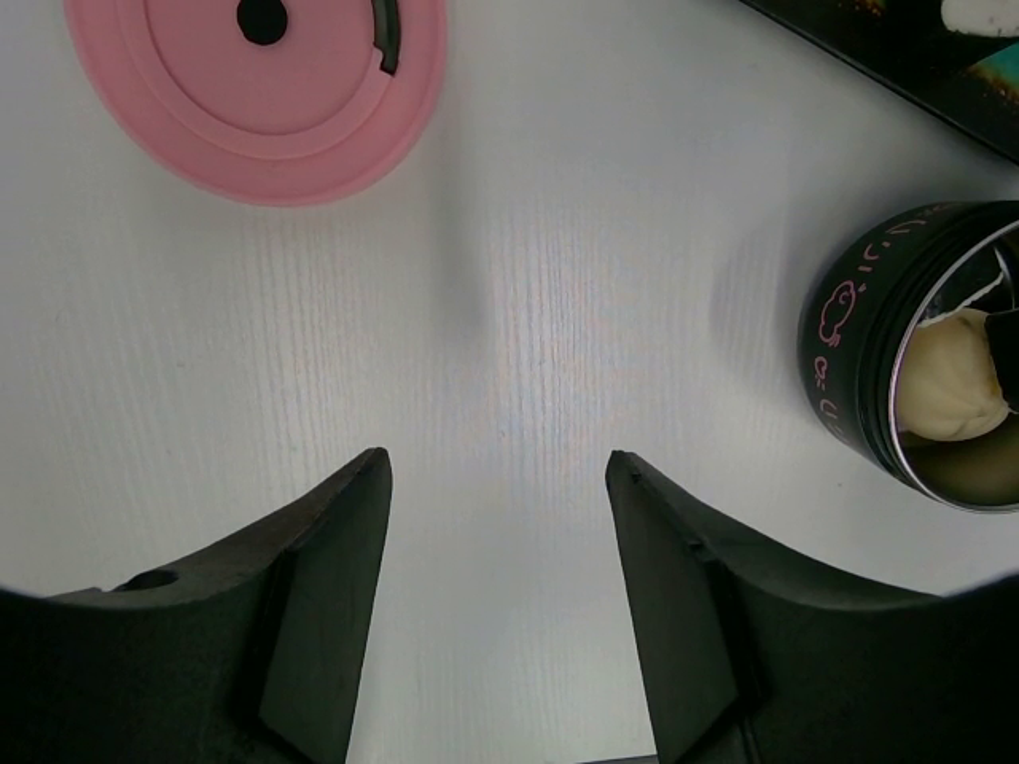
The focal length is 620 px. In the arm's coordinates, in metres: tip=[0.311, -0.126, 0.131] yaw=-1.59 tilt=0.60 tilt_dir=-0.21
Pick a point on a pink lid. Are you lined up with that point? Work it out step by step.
Pink lid: at (274, 102)
Where the gripper would land if lowered vertically: (470, 356)
Offset right in the image ~ -0.069 m
Offset up in the image ~ 0.095 m
Image right, in the arm's axes = (cos(yaw), sin(yaw)) = (cos(-1.59), sin(-1.59)) = (-0.019, -1.000)
Image up, in the arm's axes = (-sin(yaw), cos(yaw)) = (1.000, -0.019)
Move = offset right * image right + offset up * image up = -0.069 * (-0.019, -1.000) + 0.095 * (1.000, -0.019) = (0.096, 0.067) m
New position = tip + move = (0.311, -0.126) + (0.096, 0.067) = (0.407, -0.059) m
Distance to move = sqrt(0.096**2 + 0.067**2) = 0.117 m
Lined up (within 0.02 m)? 0.117 >= 0.02, so no
